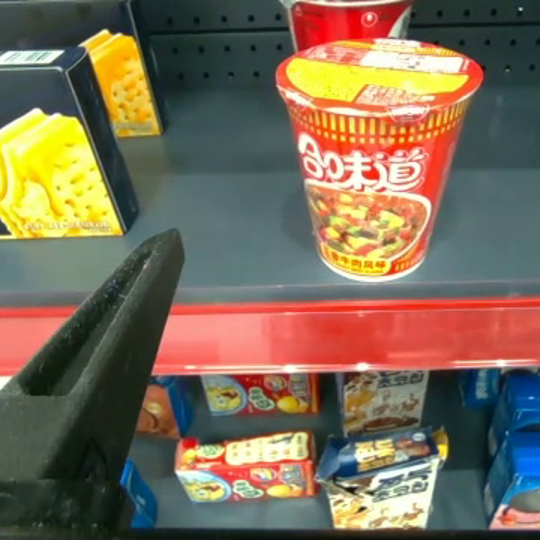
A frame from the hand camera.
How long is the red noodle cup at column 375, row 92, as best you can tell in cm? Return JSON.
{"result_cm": 11.3}

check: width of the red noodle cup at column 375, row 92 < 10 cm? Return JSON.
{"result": true}

